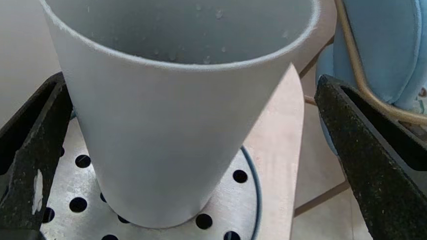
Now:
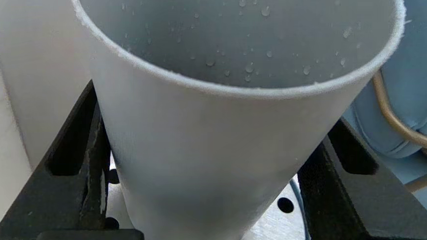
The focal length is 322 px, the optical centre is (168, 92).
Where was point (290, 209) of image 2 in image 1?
[244, 180]
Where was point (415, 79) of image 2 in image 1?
[388, 55]
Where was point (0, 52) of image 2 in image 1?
out of view
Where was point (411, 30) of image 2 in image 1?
[382, 8]
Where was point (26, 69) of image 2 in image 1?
out of view
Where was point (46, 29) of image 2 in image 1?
out of view
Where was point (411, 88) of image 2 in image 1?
[384, 64]
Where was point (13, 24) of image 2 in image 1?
out of view
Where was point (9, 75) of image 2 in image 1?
out of view
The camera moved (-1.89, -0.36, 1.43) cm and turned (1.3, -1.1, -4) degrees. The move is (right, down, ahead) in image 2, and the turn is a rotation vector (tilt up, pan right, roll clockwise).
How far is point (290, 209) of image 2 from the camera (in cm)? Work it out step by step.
Same point in image 1: (244, 180)
Lens distortion: small
With the camera's turn undone = (244, 180) rotated by (-1.3, 1.1, 4) degrees = (244, 194)
Shift in x = 244 - 290 = -46 px
Pixels from centre = 244 - 168 = 76 px
Depth = (focal length * move right - pixels from centre * move ahead) / shift = (322 * (-1.89) - 76 * 1.43) / (-46) = (-608.58 - 108.68) / (-46) = -717.26 / (-46) = 15.6 cm
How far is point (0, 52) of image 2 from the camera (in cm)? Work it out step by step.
Same point in image 1: out of view, so can't triangulate
Estimated depth: about 8.4 cm
